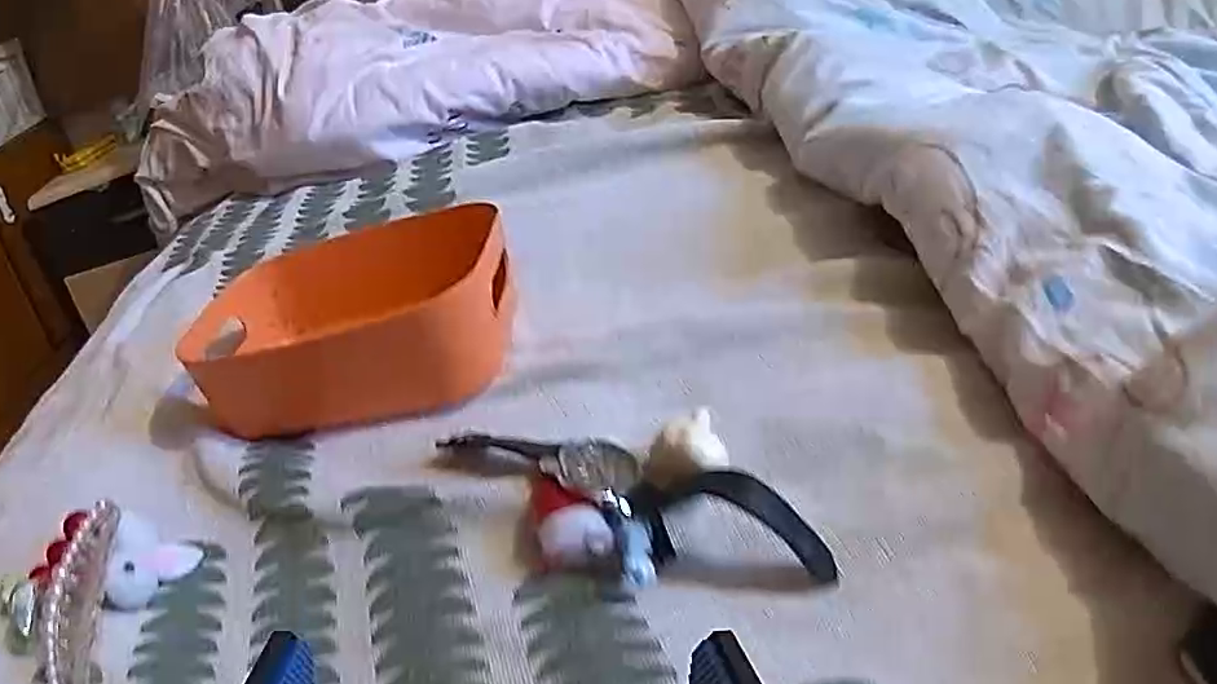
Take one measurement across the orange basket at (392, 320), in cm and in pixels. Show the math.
True size ~ 19.4 cm
Edges: (188, 369), (513, 291)
Size in the image = sqrt((513 - 188)**2 + (369 - 291)**2) = 334 px
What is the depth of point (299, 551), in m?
0.386
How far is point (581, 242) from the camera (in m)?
0.580
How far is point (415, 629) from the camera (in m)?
0.323
